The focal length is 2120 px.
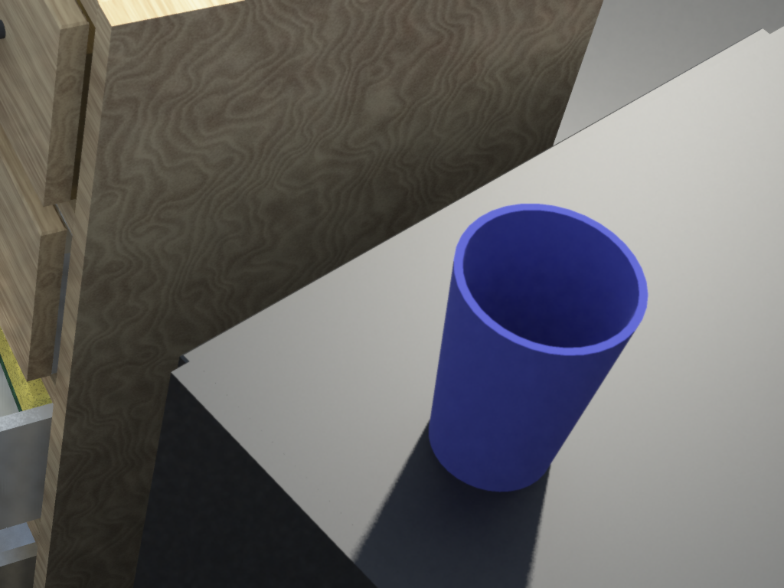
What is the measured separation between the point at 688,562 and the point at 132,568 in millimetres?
438

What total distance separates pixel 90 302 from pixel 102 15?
0.531 feet

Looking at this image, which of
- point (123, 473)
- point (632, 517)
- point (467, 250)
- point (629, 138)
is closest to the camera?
point (467, 250)

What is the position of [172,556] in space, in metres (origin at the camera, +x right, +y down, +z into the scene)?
(-0.085, 0.102, 0.827)

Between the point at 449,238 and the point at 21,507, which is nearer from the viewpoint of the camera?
the point at 449,238

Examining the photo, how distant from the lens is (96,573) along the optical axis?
1.100 m

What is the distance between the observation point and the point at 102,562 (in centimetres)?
109.4

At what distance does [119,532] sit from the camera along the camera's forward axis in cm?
108.0

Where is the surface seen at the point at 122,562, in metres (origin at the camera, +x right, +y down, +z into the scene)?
(-0.140, 0.139, 1.104)

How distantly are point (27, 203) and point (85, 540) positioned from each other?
226 mm

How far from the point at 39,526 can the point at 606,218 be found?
374 millimetres

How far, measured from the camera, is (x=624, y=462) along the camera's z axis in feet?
2.541

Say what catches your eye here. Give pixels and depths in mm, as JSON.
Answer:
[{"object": "cup", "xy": [541, 299], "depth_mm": 749}]

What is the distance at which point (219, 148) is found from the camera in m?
0.883

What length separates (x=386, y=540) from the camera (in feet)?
2.402

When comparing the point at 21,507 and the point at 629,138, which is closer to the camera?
the point at 629,138

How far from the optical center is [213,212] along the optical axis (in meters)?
0.914

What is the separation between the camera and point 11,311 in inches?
38.32
